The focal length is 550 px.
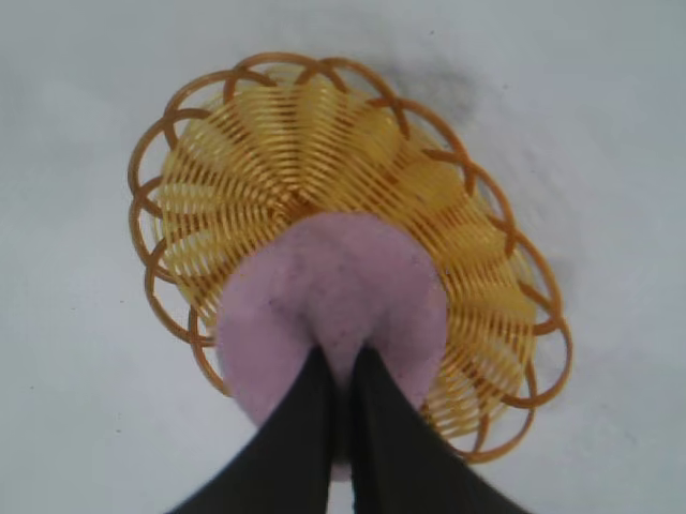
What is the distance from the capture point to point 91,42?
215 millimetres

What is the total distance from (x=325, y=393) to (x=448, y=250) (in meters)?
0.121

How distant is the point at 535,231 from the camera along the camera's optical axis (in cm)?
22.2

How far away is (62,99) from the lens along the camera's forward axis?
21.9 centimetres

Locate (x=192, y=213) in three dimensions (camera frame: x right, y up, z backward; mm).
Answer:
(-56, 12, -201)

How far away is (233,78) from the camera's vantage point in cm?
17.9

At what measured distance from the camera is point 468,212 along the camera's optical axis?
0.189 meters

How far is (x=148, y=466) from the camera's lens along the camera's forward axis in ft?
0.814

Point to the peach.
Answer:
[331,305]

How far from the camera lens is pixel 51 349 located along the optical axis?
23.9cm

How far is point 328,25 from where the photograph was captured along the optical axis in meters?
0.210

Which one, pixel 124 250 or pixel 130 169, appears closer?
pixel 130 169

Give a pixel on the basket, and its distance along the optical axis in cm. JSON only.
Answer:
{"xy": [267, 138], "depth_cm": 20.0}

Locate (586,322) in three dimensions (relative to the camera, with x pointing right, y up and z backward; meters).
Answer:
(0.099, -0.032, -0.228)

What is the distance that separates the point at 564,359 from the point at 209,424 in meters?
0.155

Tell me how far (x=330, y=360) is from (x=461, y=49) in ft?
0.480

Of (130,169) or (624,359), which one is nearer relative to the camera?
(130,169)

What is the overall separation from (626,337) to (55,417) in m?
0.247

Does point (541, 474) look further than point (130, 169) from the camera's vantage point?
Yes
